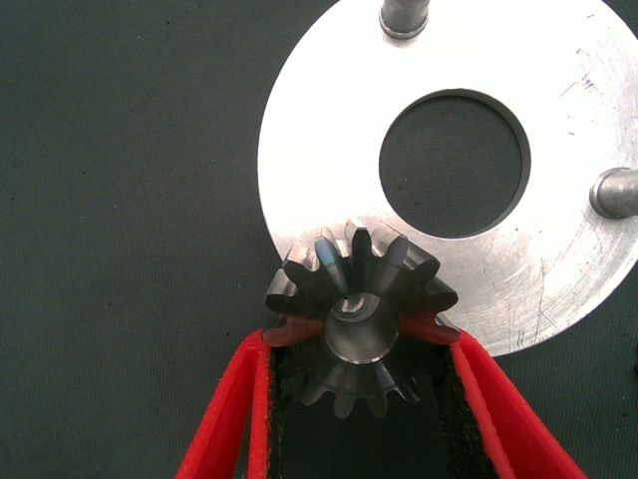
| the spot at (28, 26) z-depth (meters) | 0.15 |
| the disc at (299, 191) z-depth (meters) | 0.14 |
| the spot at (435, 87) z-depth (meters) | 0.13 |
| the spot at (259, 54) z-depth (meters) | 0.14 |
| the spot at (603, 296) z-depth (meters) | 0.14 |
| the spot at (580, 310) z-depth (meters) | 0.14 |
